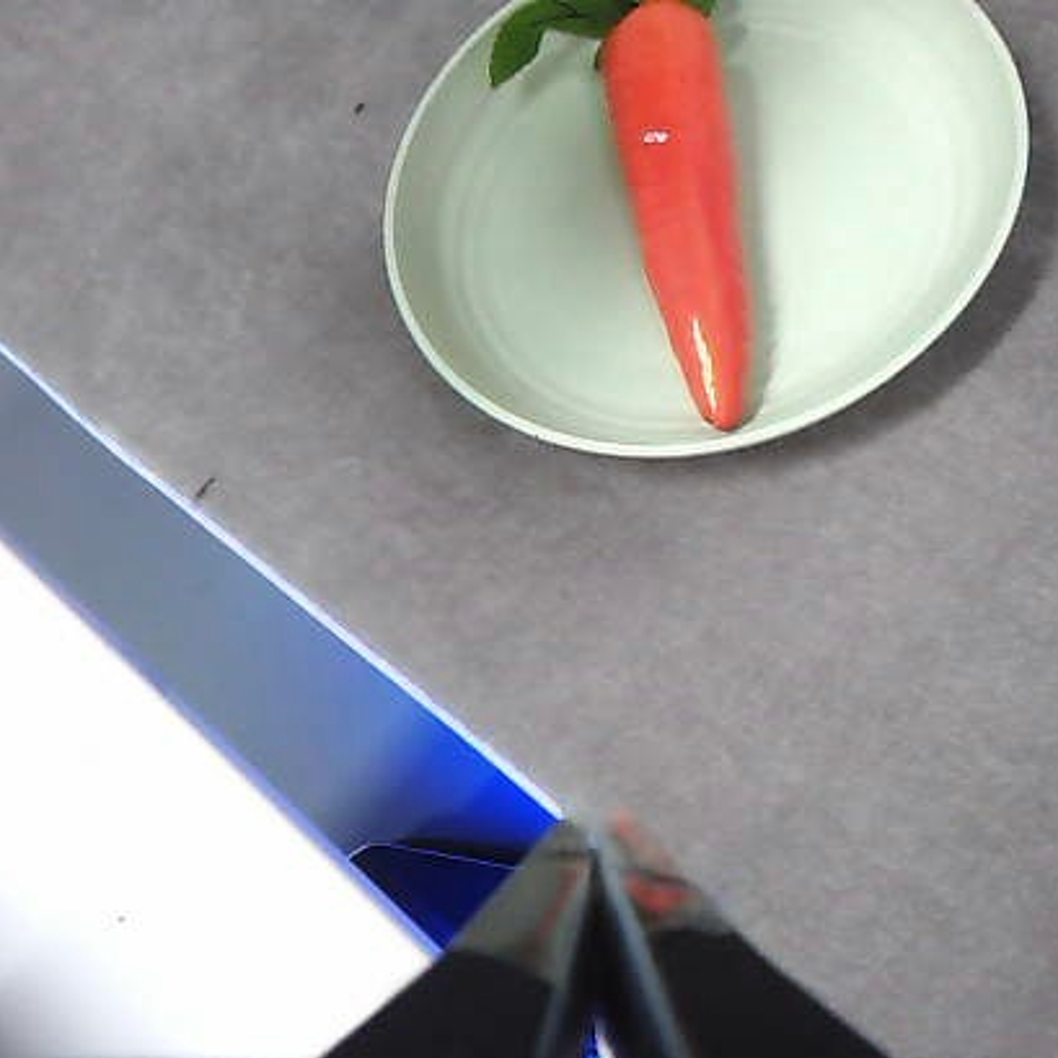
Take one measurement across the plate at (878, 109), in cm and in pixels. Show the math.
True size ≈ 19.4 cm
Edge pixels: (384, 228), (1010, 228)
Size in the image = 1010 − 384 = 626 px
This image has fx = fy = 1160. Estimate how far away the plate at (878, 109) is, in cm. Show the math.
Depth = focal length × true size / size in the image = 1160 × 19.4 / 626 = 35.9 cm
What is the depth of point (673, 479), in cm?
35.4
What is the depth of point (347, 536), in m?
0.373
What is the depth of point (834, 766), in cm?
31.4
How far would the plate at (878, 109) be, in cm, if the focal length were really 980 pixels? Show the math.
Depth = focal length × true size / size in the image = 980 × 19.4 / 626 = 30.4 cm
